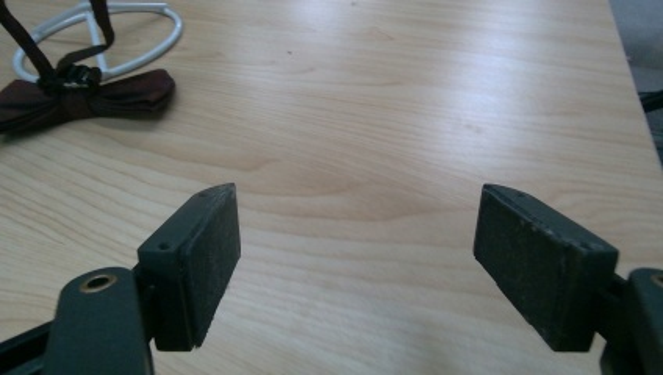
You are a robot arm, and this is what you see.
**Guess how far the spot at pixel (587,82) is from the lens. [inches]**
Estimated at 9.0 in.

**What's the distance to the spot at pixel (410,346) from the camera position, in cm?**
Depth: 12.8 cm.

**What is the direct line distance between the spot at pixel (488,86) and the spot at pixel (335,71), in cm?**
I get 10.7 cm.

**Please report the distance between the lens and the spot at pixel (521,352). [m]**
0.124 m from the camera.

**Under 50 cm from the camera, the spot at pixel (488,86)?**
Yep

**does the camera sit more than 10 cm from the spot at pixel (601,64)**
Yep

